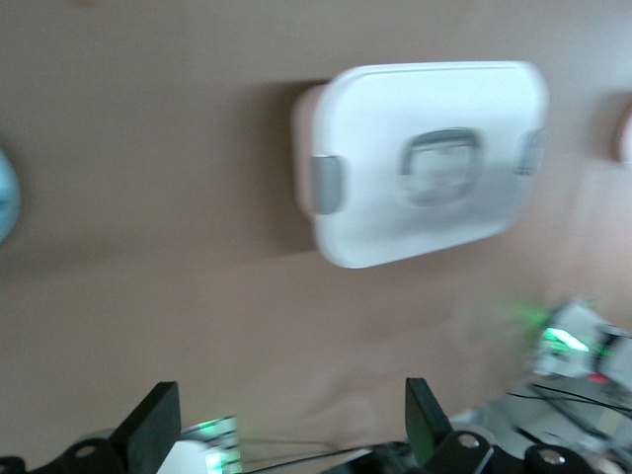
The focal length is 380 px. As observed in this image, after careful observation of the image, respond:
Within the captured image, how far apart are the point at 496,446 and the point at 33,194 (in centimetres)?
52.4

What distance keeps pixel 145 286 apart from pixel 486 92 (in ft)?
1.71

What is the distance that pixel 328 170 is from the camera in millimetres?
416

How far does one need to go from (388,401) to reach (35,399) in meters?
0.67

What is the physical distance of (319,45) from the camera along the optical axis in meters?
0.52

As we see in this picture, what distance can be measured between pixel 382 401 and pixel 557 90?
732mm

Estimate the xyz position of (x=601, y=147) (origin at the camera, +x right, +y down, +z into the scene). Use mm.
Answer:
(630, -209, 844)

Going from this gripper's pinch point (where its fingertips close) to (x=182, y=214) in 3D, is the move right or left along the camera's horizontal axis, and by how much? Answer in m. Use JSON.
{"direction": "left", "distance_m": 0.177}

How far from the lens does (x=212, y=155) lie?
51.2 centimetres

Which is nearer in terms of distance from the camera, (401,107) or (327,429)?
(401,107)

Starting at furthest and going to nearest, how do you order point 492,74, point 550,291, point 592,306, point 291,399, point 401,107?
point 592,306 → point 550,291 → point 291,399 → point 492,74 → point 401,107

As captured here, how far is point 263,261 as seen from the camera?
0.60m

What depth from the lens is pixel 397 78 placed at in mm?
413

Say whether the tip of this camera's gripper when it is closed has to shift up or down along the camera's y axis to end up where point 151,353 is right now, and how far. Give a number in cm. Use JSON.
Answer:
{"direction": "down", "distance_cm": 10.8}

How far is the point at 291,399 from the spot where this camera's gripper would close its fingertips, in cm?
62.6

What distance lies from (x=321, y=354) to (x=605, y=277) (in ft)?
2.90

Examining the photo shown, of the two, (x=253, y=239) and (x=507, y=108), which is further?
(x=253, y=239)

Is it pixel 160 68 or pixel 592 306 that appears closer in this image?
pixel 160 68

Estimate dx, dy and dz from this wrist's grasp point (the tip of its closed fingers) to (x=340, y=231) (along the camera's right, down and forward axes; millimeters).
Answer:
(35, -74, 287)

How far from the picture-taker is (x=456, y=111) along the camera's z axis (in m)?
0.46

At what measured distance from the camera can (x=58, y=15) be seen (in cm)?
39.6

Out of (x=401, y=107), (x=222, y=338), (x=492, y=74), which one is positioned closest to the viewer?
(x=401, y=107)

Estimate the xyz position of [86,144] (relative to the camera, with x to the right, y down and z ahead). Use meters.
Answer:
(-0.275, -0.114, 0.448)

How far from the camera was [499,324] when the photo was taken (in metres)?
0.94

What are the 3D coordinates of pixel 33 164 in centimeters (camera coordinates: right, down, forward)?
(-32.7, -8.8, 43.3)

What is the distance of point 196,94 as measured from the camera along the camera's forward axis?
0.48m

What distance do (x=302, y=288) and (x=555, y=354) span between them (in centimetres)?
78.9
